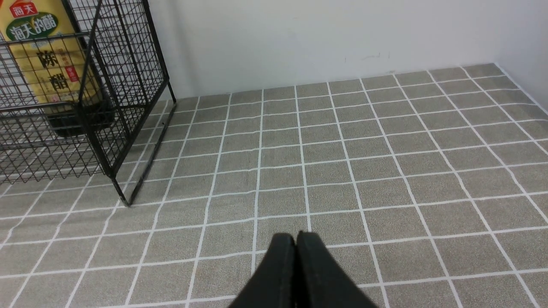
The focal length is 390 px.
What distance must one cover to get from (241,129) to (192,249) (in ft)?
0.64

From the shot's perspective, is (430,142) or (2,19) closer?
(2,19)

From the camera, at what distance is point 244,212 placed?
0.38m

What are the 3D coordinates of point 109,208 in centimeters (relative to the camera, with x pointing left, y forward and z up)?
(17.0, 40.4, -5.2)

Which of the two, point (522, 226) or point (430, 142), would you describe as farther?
point (430, 142)

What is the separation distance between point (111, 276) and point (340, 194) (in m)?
0.22

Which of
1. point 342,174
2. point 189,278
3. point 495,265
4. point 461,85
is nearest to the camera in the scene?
point 495,265

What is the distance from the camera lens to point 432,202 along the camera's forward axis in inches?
14.33

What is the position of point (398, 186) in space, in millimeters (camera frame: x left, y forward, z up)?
(-123, 385, -28)

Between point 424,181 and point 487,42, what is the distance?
0.30 m

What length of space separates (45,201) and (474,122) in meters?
0.50

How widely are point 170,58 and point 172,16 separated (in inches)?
2.44

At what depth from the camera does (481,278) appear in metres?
0.10

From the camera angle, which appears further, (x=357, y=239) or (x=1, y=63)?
(x=1, y=63)

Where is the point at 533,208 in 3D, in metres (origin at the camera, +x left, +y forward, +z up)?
(-0.231, 0.347, -0.046)

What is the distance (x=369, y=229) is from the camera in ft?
1.13

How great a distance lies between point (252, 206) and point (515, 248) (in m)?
0.23

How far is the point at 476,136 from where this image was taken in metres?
0.44

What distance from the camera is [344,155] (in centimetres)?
43.2

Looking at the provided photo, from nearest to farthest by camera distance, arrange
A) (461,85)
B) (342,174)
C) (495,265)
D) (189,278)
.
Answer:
(495,265) → (189,278) → (342,174) → (461,85)

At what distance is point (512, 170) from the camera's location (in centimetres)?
38.9

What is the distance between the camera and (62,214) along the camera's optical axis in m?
0.41

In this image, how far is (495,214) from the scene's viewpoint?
0.34 m
